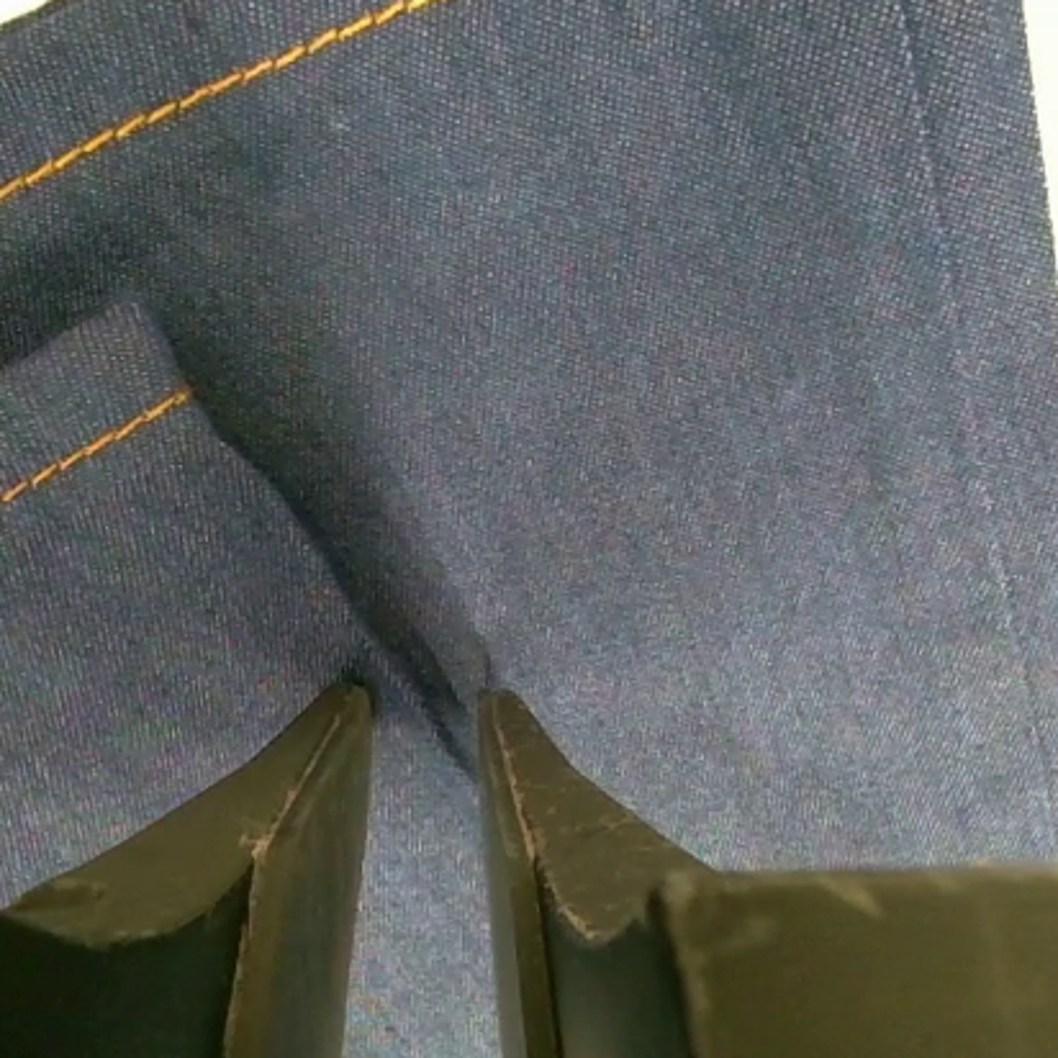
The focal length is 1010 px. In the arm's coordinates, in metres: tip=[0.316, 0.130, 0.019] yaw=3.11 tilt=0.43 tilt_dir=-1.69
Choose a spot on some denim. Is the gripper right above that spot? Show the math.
Denim: pixel (568, 337)
Where the gripper would land: (419, 698)
Error right in the image ≈ 0.021 m
Error up in the image ≈ 0.053 m
Image right, in the arm's axes = (cos(yaw), sin(yaw)) = (cos(3.11), sin(3.11)) = (-1.000, 0.032)
Image up, in the arm's axes = (-sin(yaw), cos(yaw)) = (-0.032, -1.000)
Move = error right × image right + error up × image up = 0.021 × (-1.000, 0.032) + 0.053 × (-0.032, -1.000) = (-0.023, -0.052) m
Target = tip + move = (0.316, 0.130) + (-0.023, -0.052) = (0.293, 0.078) m
Length of the move = √((-0.023)² + (-0.052)²) = 0.057 m
Lined up (within 0.02 m)? 0.057 ≥ 0.02, so no
